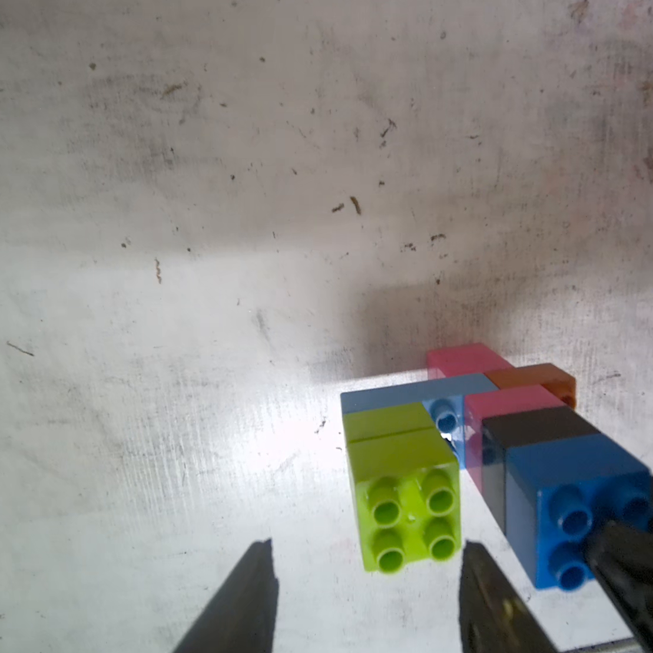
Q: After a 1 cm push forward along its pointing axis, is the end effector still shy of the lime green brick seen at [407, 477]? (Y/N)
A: Y.
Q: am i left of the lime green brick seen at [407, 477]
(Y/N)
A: Y.
